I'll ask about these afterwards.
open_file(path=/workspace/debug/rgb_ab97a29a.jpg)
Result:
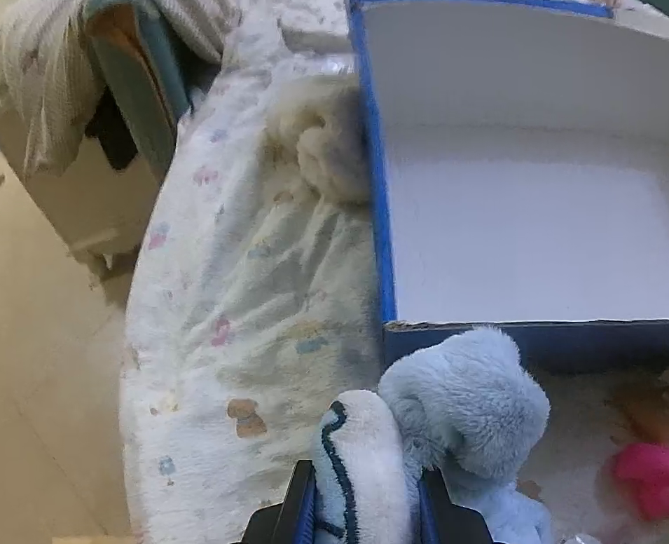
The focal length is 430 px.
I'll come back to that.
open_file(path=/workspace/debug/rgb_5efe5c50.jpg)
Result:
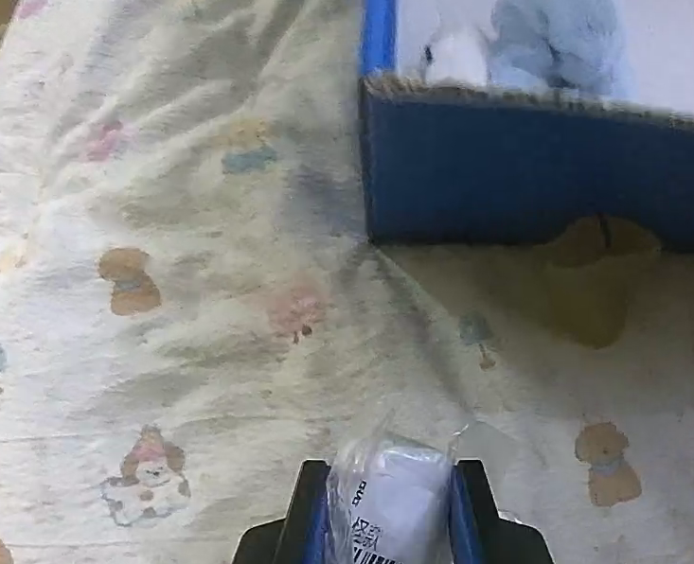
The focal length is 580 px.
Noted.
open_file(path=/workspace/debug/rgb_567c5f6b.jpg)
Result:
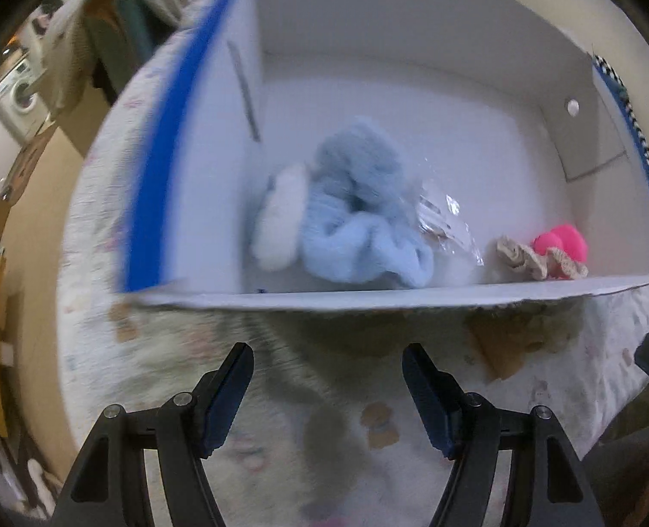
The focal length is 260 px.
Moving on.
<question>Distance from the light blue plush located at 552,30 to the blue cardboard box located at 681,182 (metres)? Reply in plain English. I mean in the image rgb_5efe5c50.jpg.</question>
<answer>That's roughly 0.083 m.</answer>
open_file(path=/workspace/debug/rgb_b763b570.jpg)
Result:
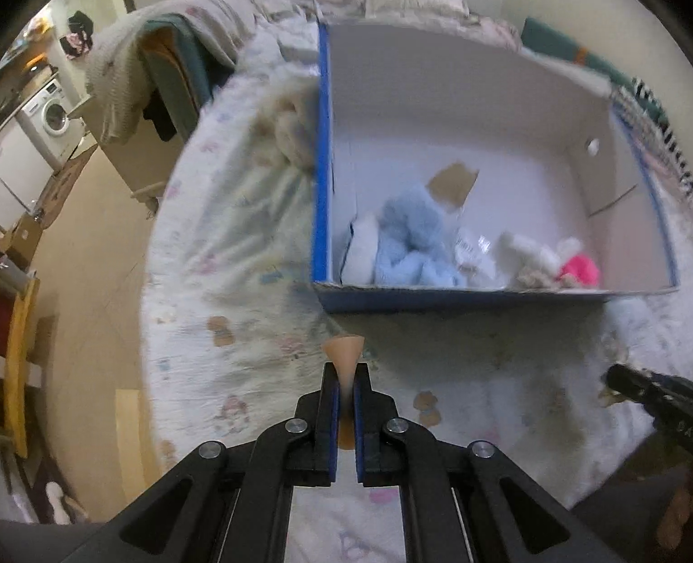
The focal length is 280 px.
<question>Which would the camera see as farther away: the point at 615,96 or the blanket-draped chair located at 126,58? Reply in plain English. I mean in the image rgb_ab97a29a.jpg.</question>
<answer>My answer is the blanket-draped chair located at 126,58.</answer>
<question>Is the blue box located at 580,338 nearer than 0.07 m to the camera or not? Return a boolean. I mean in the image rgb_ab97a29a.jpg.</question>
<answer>False</answer>
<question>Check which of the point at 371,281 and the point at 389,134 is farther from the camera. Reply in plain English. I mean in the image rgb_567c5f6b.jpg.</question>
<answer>The point at 389,134 lies farther out.</answer>
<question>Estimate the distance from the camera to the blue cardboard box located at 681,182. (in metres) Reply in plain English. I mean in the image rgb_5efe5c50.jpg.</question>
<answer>That's 0.118 m.</answer>
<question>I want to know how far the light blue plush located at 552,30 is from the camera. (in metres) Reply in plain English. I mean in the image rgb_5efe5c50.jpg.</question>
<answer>Roughly 0.174 m from the viewpoint.</answer>
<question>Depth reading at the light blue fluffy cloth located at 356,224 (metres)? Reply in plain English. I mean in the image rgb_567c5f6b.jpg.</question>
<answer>The camera is 0.131 m from the light blue fluffy cloth located at 356,224.</answer>
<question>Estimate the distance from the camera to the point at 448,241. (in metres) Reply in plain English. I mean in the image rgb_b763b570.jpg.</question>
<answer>Roughly 0.214 m.</answer>
